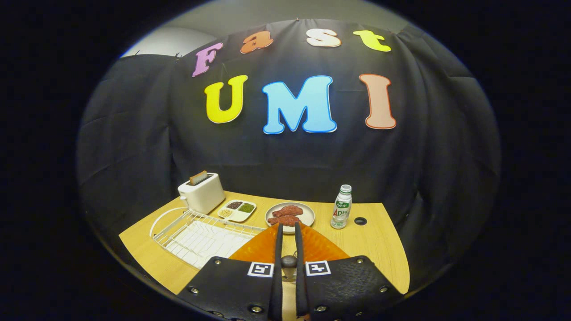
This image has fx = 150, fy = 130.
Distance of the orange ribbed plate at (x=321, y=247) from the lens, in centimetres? Its depth is about 8.6 centimetres.
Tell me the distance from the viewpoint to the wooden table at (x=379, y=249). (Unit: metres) 0.343 metres.
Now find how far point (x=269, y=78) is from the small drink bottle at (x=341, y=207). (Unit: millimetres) Looks like 743 millimetres.
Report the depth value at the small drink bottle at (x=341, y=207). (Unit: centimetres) Around 45.1 centimetres.
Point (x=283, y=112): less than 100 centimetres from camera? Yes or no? Yes.
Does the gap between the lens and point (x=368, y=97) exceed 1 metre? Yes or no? No.
